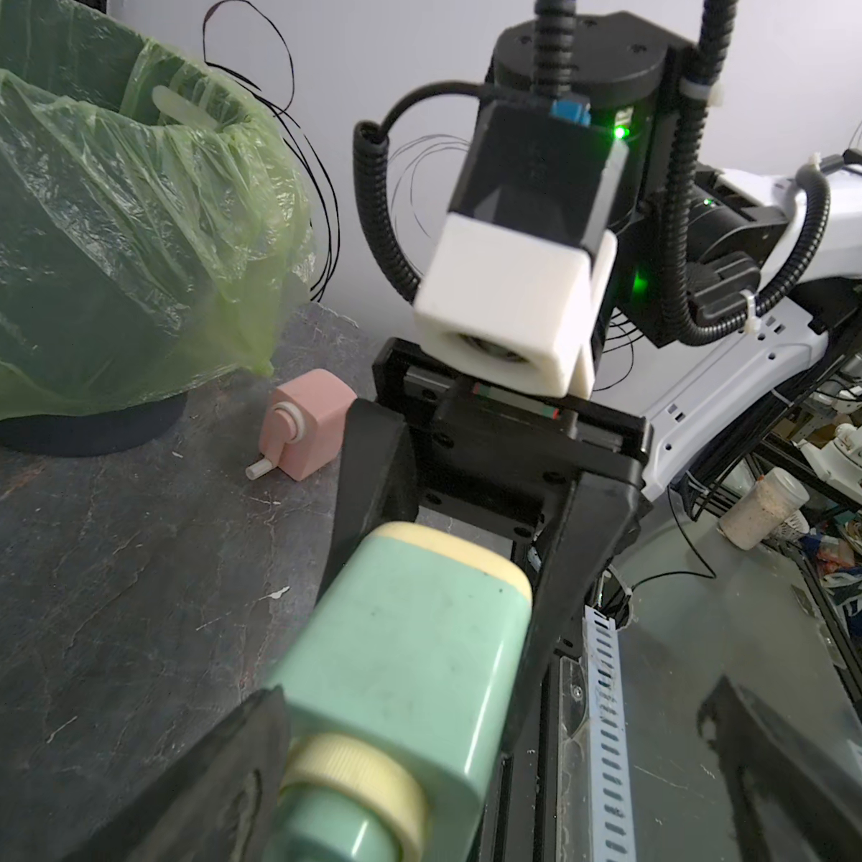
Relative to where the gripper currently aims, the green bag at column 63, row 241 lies 211 millimeters to the left and 62 millimeters up.
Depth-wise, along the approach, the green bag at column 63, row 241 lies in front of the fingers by 187 millimeters.
